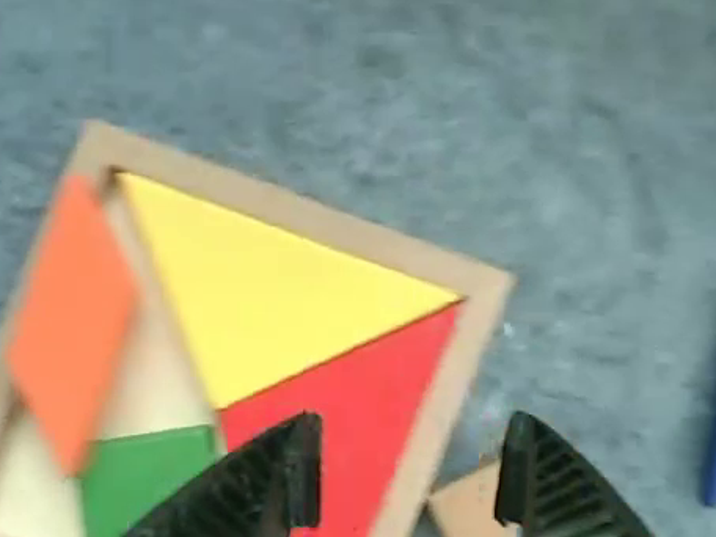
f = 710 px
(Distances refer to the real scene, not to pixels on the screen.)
| distance the spot at (138,379) to the spot at (569,416) | 11.7 centimetres |
| the spot at (621,71) camera depth | 19.4 centimetres |
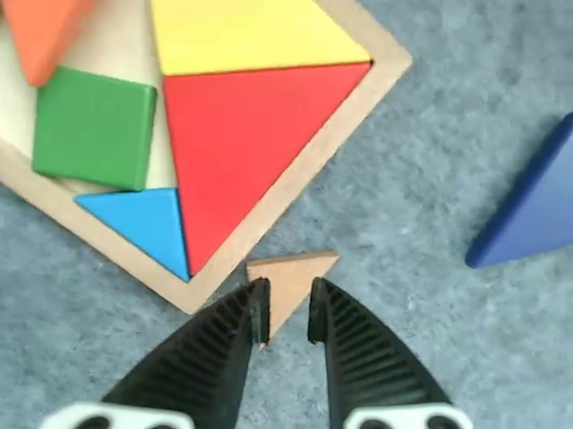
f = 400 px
| distance the small tan triangle at (291,269) to the spot at (274,19) | 8.5 centimetres |
| the small tan triangle at (291,269) camera depth | 14.9 centimetres |
